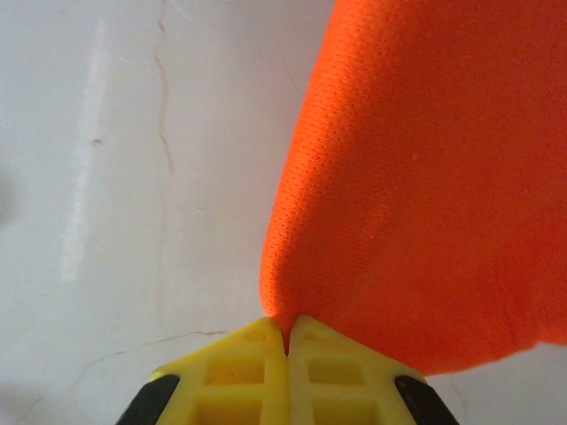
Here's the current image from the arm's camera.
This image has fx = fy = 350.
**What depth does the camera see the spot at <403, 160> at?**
~138 mm

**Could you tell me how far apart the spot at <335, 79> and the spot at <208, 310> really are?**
~114 mm

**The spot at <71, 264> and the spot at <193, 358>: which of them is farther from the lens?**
The spot at <71, 264>

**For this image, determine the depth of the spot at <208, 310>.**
~163 mm

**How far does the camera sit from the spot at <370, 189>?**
~133 mm

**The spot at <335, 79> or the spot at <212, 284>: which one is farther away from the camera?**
The spot at <212, 284>

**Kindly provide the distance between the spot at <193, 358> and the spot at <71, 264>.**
~110 mm

